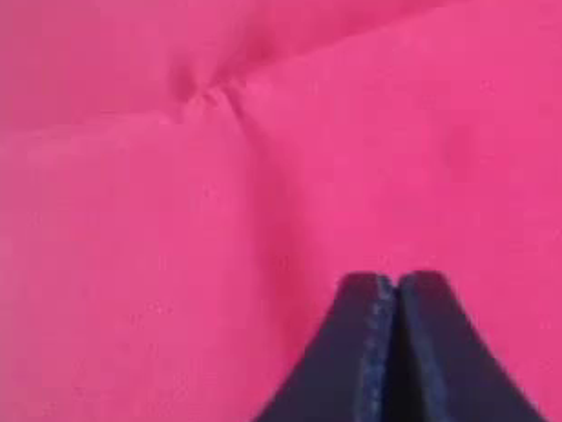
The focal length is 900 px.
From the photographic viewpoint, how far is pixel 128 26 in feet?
1.23

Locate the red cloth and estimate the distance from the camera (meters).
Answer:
[358,106], 0.353 meters

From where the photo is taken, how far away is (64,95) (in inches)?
14.58

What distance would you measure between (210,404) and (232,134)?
0.10m

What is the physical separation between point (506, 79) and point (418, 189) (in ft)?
0.18

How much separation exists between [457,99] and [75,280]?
0.525 ft

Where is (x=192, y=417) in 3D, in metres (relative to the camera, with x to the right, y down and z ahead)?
(-0.031, 0.074, 0.349)

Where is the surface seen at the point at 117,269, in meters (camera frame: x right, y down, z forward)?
(-0.061, 0.021, 0.359)

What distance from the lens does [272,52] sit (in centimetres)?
36.4

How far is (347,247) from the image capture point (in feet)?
1.14

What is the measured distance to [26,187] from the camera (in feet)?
1.19

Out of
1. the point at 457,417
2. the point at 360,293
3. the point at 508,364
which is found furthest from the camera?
the point at 508,364

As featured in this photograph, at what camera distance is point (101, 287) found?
0.36m

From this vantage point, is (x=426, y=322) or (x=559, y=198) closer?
(x=426, y=322)

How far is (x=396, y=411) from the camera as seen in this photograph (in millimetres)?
105

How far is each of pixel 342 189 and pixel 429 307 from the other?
0.25m

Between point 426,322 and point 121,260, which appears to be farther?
point 121,260

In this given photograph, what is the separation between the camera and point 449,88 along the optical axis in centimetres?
34.6
